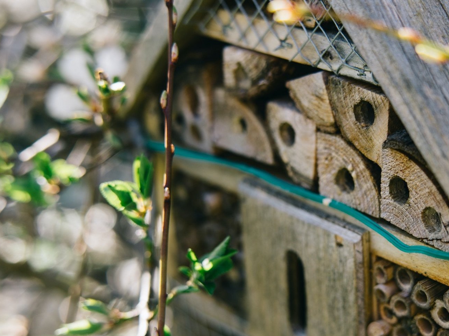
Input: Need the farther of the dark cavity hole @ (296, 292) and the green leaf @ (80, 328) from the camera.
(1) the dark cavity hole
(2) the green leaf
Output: 1
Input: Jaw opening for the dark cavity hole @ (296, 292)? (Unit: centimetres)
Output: 1.1 centimetres
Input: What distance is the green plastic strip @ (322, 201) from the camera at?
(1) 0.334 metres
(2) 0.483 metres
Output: 2
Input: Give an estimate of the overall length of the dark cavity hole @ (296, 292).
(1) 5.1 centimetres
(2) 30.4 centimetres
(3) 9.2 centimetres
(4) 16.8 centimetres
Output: 1
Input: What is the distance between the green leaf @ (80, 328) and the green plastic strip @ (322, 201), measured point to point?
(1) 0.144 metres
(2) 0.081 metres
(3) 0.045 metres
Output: 1
